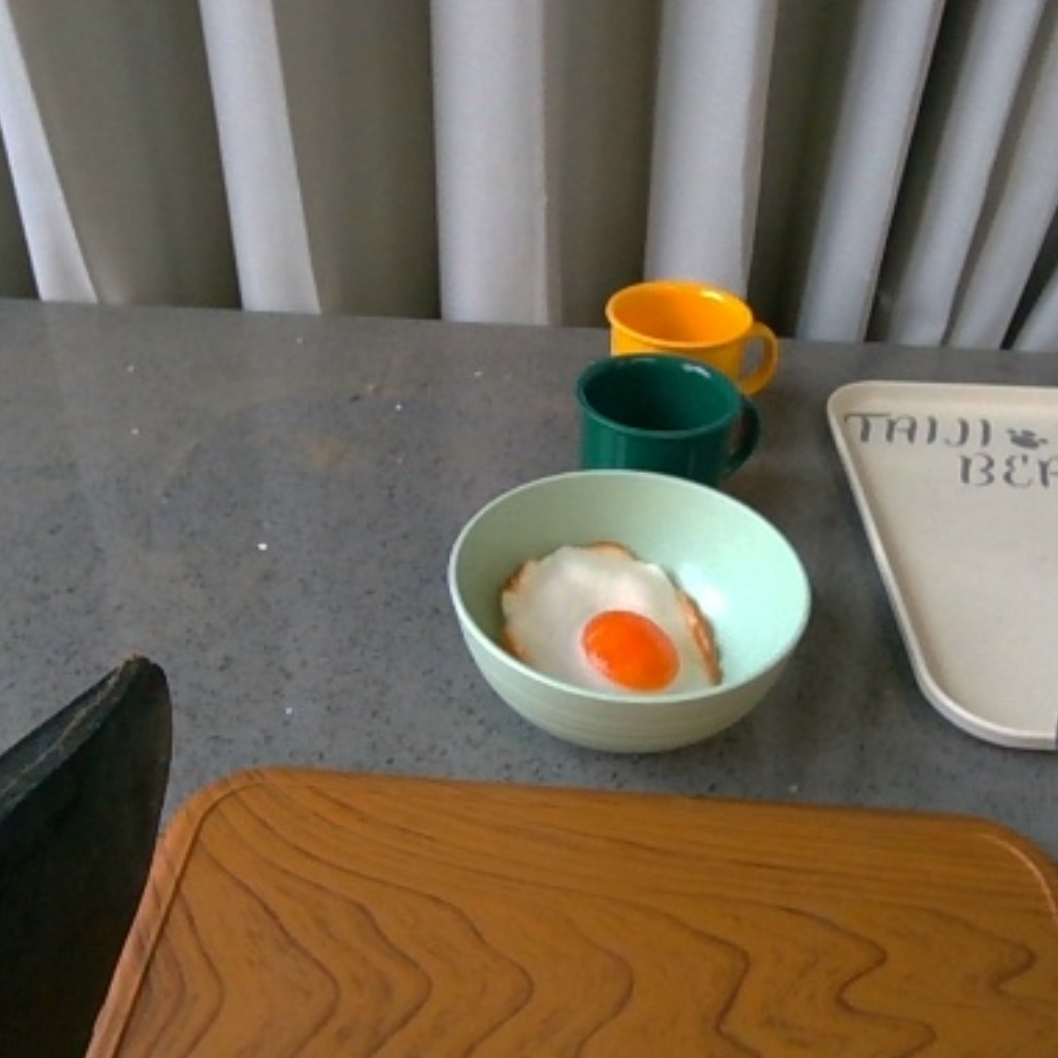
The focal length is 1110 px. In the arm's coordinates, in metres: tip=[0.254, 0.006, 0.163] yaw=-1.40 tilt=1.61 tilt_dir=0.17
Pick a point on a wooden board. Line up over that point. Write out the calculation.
Wooden board: pixel (356, 942)
Spot straight below the gripper: below the image
Offset right in the image ≈ -0.046 m
Offset up in the image ≈ 0.141 m
Image right, in the arm's axes = (cos(yaw), sin(yaw)) = (cos(-1.40), sin(-1.40)) = (0.170, -0.985)
Image up, in the arm's axes = (-sin(yaw), cos(yaw)) = (0.985, 0.170)
Move = offset right × image right + offset up × image up = -0.046 × (0.170, -0.985) + 0.141 × (0.985, 0.170) = (0.131, 0.069) m
Goal = tip + move = (0.254, 0.006) + (0.131, 0.069) = (0.385, 0.075) m
Length of the move = √(0.131² + 0.069²) = 0.148 m
Lined up already (within 0.02 m)? 0.148 ≥ 0.02, so no
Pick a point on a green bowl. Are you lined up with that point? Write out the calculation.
Green bowl: pixel (740, 567)
Spot straight below the gripper: below the image
Offset right in the image ≈ 0.088 m
Offset up in the image ≈ 0.282 m
Image right, in the arm's axes = (cos(yaw), sin(yaw)) = (cos(-1.40), sin(-1.40)) = (0.170, -0.985)
Image up, in the arm's axes = (-sin(yaw), cos(yaw)) = (0.985, 0.170)
Move = offset right × image right + offset up × image up = 0.088 × (0.170, -0.985) + 0.282 × (0.985, 0.170) = (0.293, -0.039) m
Goal = tip + move = (0.254, 0.006) + (0.293, -0.039) = (0.547, -0.033) m
Length of the move = √(0.293² + (-0.039)²) = 0.296 m
Lined up (within 0.02 m)? 0.296 ≥ 0.02, so no
